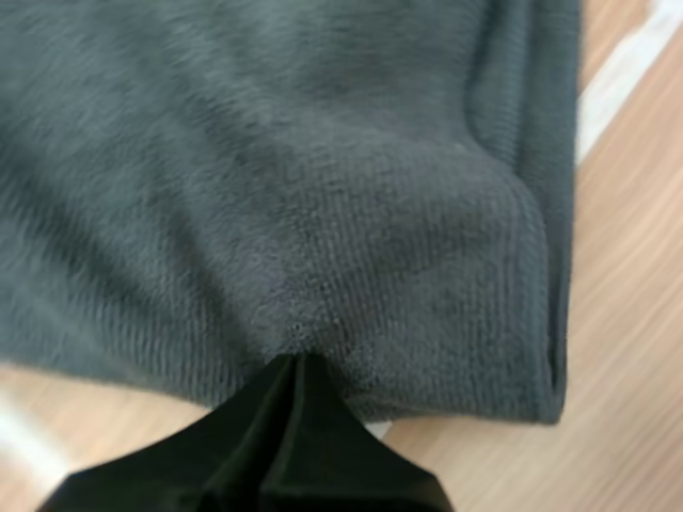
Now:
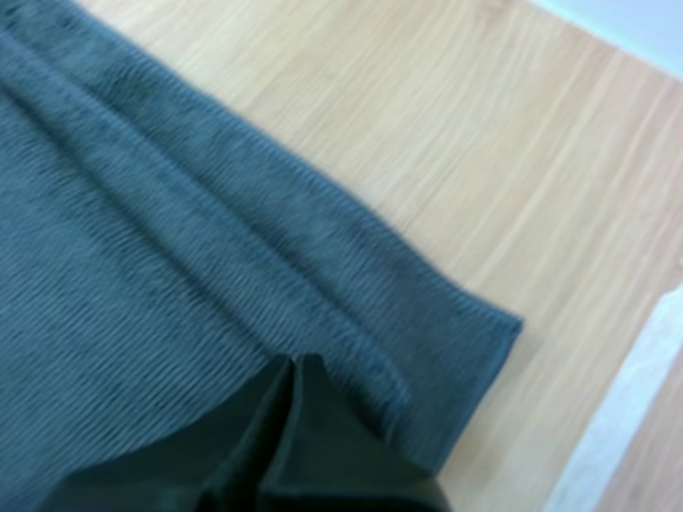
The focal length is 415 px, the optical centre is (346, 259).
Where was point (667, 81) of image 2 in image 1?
out of view
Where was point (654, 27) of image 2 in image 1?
out of view
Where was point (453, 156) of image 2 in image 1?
out of view
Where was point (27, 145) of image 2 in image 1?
out of view
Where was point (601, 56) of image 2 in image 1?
out of view
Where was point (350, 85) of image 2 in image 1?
out of view
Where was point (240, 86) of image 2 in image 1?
out of view
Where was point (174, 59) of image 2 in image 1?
out of view
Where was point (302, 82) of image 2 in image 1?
out of view
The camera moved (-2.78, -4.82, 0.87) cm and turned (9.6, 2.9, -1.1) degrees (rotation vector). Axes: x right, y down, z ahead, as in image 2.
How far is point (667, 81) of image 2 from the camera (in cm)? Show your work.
Same point in image 1: out of view, so can't triangulate
Depth ~ 14.6 cm
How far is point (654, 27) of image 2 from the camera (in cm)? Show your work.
Same point in image 1: out of view, so can't triangulate
Depth ~ 14.7 cm
